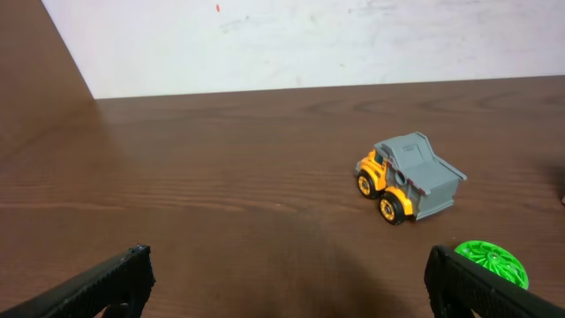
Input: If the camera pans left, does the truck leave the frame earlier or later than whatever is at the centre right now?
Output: earlier
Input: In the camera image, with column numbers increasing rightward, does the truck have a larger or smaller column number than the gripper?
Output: larger
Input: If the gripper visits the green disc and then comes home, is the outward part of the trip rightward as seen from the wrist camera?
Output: yes
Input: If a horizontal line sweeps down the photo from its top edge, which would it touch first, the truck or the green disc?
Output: the truck
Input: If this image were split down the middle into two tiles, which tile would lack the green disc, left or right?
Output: left
